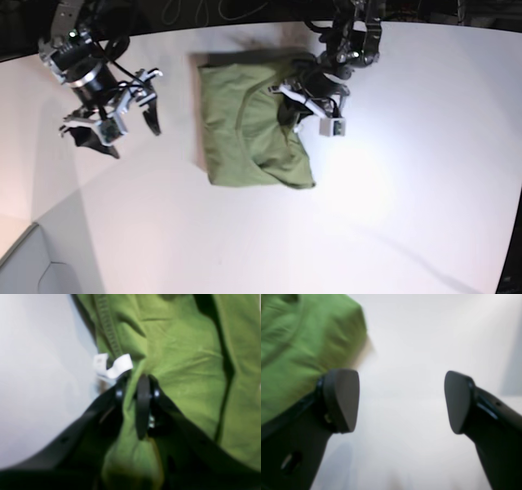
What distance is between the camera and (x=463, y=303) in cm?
32.2

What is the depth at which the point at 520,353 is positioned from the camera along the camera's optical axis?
0.312 m

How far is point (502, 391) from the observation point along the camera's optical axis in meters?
0.276

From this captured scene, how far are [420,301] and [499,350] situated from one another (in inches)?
7.77

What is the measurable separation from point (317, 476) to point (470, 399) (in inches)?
8.15

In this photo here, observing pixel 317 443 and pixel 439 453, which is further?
pixel 439 453

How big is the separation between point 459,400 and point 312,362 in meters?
0.167

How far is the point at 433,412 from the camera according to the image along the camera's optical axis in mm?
239

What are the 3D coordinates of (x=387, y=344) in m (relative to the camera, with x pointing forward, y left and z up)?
(0.261, 0.007, 0.083)

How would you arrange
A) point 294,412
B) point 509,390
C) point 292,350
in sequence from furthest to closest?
point 509,390, point 292,350, point 294,412

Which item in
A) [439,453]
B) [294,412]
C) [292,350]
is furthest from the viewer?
[439,453]

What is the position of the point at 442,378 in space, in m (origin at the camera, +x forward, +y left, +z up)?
(0.261, -0.092, 0.025)

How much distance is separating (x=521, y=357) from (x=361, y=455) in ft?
1.253

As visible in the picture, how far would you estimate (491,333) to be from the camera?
31.3cm

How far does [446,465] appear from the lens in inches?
8.75

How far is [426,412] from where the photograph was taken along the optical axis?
237 millimetres

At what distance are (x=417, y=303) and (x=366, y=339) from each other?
0.137 m

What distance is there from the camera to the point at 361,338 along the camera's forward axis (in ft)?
0.770

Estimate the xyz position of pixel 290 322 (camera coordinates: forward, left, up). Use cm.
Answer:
(19.1, 12.4, 8.5)

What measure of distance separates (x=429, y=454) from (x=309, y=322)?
0.786 feet

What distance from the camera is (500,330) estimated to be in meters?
0.320

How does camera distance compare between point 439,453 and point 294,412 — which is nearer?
point 294,412

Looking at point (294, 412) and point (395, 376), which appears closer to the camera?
point (294, 412)
